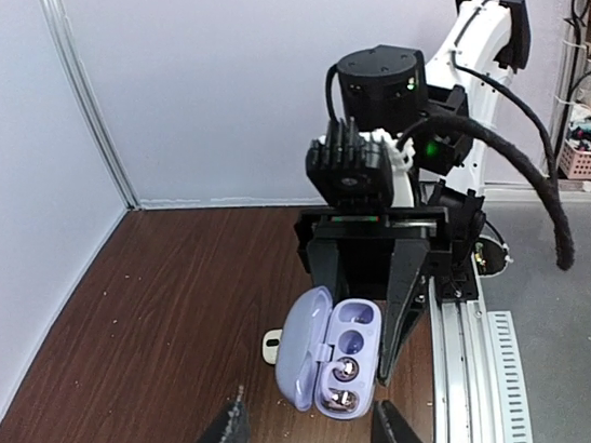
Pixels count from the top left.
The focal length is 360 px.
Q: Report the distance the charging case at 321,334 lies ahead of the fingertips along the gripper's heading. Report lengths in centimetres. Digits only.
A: 7.8
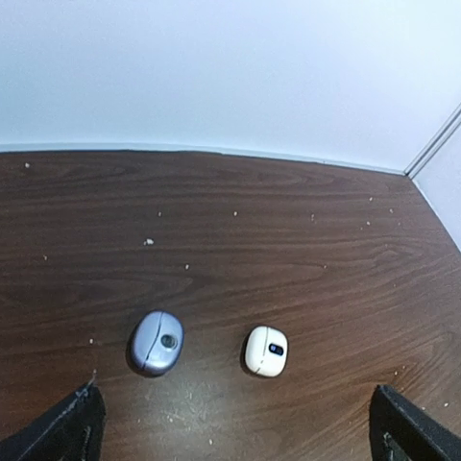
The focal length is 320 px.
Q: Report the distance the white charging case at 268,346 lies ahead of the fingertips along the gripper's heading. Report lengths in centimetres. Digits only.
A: 19.2
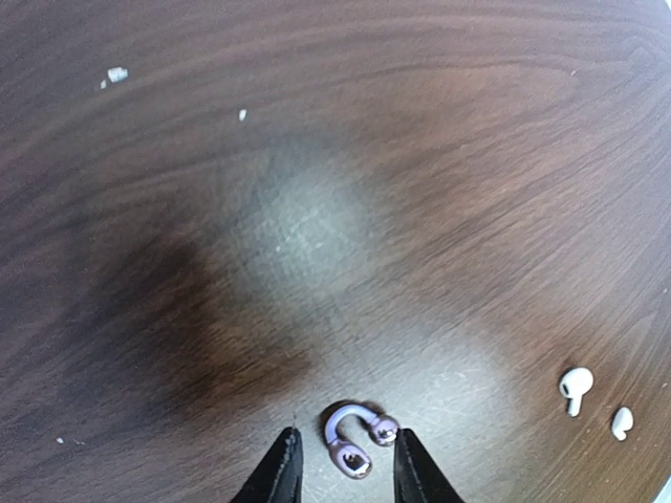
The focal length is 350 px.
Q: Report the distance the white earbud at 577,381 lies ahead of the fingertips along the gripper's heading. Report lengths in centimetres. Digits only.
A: 5.3
